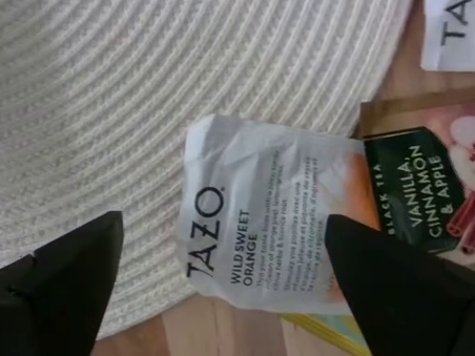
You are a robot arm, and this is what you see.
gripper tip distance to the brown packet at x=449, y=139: 8.7 centimeters
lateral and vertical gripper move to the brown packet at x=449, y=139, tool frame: 8.0 centimeters to the right and 2.5 centimeters up
